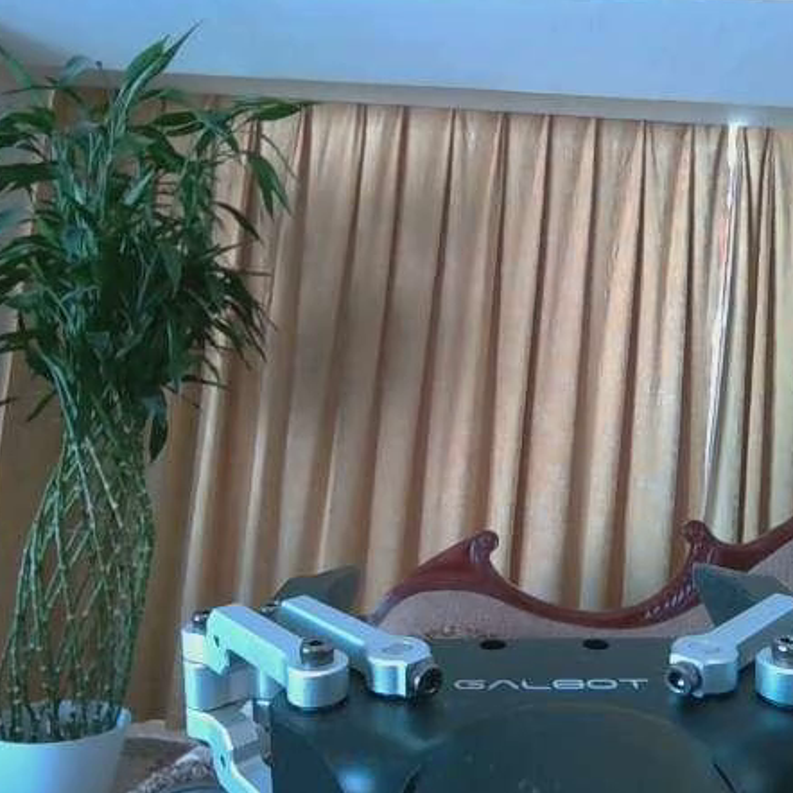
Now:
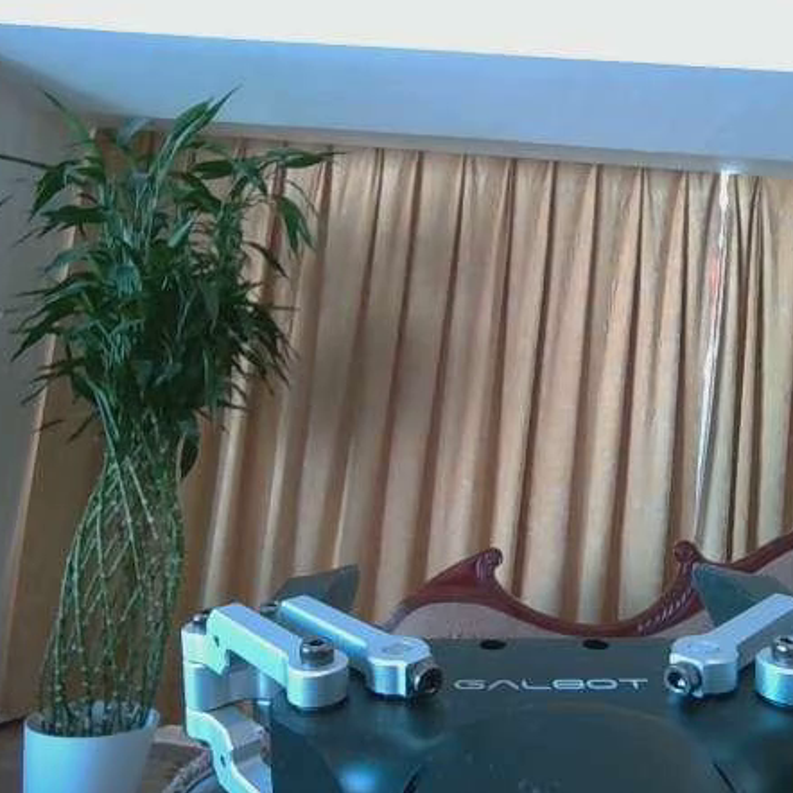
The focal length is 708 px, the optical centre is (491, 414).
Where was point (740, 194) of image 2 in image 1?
[749, 148]
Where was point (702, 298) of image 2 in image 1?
[710, 261]
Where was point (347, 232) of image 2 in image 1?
[328, 195]
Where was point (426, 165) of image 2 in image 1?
[411, 122]
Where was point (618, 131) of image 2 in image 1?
[619, 78]
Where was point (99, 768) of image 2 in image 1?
[65, 774]
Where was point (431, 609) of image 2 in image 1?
[424, 597]
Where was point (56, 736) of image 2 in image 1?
[15, 742]
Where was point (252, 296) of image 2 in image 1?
[222, 261]
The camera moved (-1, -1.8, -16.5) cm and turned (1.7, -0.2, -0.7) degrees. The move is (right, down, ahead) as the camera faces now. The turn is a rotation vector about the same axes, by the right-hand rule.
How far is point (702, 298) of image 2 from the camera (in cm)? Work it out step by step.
In image 1: (710, 261)
Lens distortion: small
With the camera's turn undone = (710, 261) rotated by (-1.7, 0.2, 0.7) degrees = (713, 285)
Disparity in y = 285 − 298 = -13 px
Pixels from centre = 285 − 414 = -129 px
Depth = (focal length × move down − pixels from centre × move ahead) / disparity = (708 × (-1.8) − (-129) × (-16.5)) / (-13) = (-1274.4 − 2128.5) / (-13) = -3402.9 / (-13) = 261.8 cm
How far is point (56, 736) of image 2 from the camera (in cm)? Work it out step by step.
In image 1: (15, 742)
Lens distortion: small
With the camera's turn undone = (15, 742) rotated by (-1.7, 0.2, 0.7) degrees = (8, 761)
Disparity in x = 8 − 56 = -48 px
Pixels from centre = 8 − 491 = -483 px
Depth = (focal length × move right − pixels from centre × move ahead) / disparity = (708 × (-1) − (-483) × (-16.5)) / (-48) = (-708 − 7969.5) / (-48) = -8677.5 / (-48) = 180.8 cm
